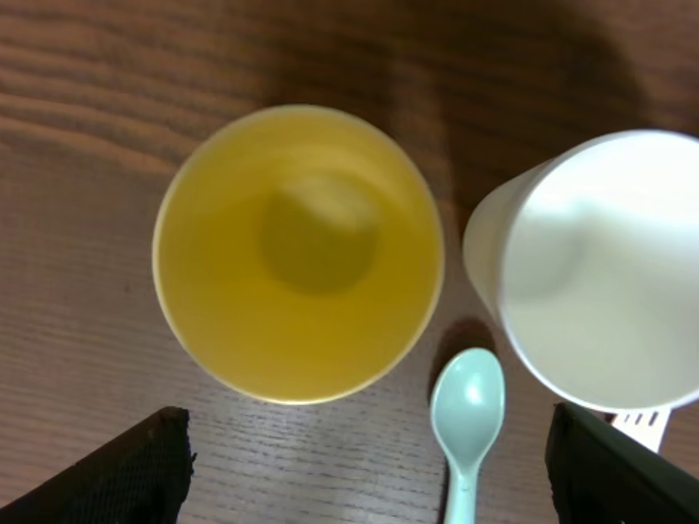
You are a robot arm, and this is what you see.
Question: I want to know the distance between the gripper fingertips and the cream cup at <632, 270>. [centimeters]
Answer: I'd put it at 13 centimeters.

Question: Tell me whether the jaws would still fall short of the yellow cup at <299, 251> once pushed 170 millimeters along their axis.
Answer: no

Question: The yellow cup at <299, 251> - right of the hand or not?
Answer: no

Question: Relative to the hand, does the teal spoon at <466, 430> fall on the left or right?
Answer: Should be right.

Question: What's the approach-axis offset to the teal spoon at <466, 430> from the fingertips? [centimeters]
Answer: Roughly 9 centimeters ahead of the tips.

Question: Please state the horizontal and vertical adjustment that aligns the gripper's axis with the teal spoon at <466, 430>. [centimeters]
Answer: The gripper should go 5 centimeters right and 9 centimeters down.

